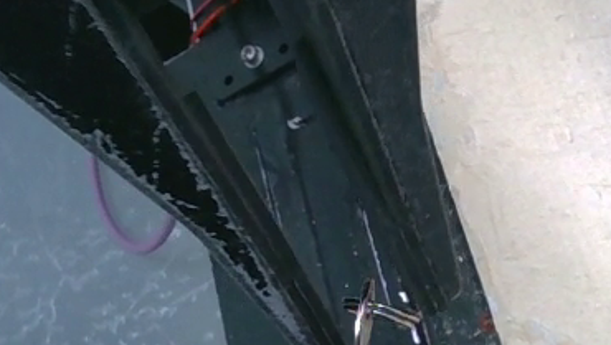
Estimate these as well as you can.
Let me know the depth of the spot at pixel (40, 170). Measure in mm. 522
distance camera the spot at pixel (471, 80)
Measure in mm. 365
What depth does the camera see the spot at pixel (502, 289) at in mm? 328
Camera distance of the spot at pixel (190, 215) in mm? 106
